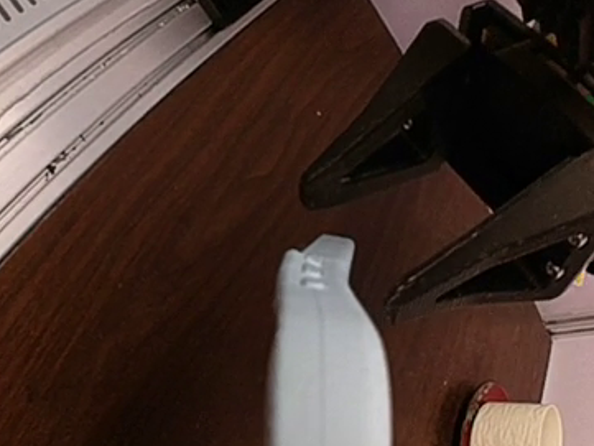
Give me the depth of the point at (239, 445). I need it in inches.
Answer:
14.3 in
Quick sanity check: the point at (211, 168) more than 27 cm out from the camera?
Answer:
Yes
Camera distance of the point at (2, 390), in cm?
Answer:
25.5 cm
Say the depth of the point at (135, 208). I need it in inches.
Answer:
13.4 in
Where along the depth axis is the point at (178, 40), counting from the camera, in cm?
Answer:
38.5 cm
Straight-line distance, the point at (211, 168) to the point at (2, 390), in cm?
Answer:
20.7 cm
